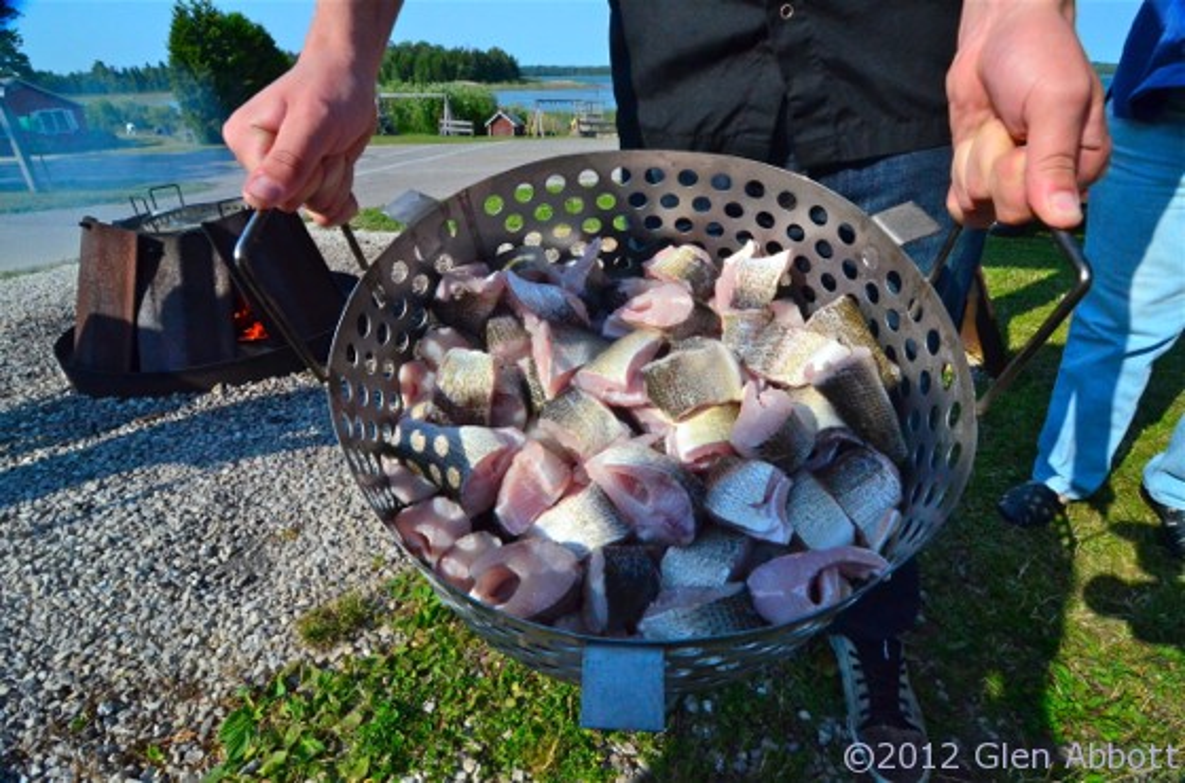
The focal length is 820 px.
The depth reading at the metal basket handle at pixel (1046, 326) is 42.4 cm.
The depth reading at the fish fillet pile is 57.7 cm.
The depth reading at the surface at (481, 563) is 48.6 cm.
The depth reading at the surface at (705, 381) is 58.7 cm.
